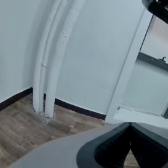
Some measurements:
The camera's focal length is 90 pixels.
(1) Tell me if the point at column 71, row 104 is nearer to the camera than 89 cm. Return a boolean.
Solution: False
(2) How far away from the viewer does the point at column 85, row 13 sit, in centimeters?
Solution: Roughly 83.1 cm
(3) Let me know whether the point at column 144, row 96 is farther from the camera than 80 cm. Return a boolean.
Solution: True
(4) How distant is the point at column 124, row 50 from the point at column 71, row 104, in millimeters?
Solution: Roughly 866 mm
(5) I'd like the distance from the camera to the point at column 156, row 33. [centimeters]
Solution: Roughly 87.4 cm
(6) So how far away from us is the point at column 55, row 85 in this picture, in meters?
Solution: Roughly 0.920 m
